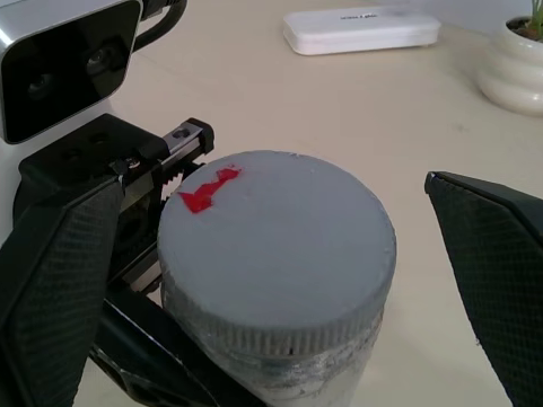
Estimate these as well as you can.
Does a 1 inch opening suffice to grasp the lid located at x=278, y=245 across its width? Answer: No
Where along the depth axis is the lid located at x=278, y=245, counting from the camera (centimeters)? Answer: 9.3
